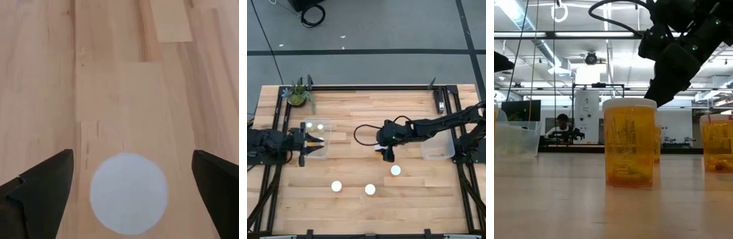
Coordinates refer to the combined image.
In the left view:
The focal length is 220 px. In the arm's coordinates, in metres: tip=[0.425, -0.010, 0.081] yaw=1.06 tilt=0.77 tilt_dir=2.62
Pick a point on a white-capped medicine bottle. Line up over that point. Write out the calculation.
White-capped medicine bottle: pixel (127, 192)
Where the gripper would land: (132, 166)
Error right in the image ≈ -0.003 m
Error up in the image ≈ -0.014 m
Image right, in the arm's axes = (cos(yaw), sin(yaw)) = (cos(1.06), sin(1.06)) = (0.489, 0.872)
Image up, in the arm's axes = (-sin(yaw), cos(yaw)) = (-0.872, 0.489)
Move = error right × image right + error up × image up = -0.003 × (0.489, 0.872) + (-0.014) × (-0.872, 0.489) = (0.011, -0.009) m
Target = tip + move = (0.425, -0.010) + (0.011, -0.009) = (0.436, -0.019) m
Length of the move = √(0.011² + (-0.009)²) = 0.014 m
Lined up already (within 0.02 m)? 0.014 < 0.02, so yes
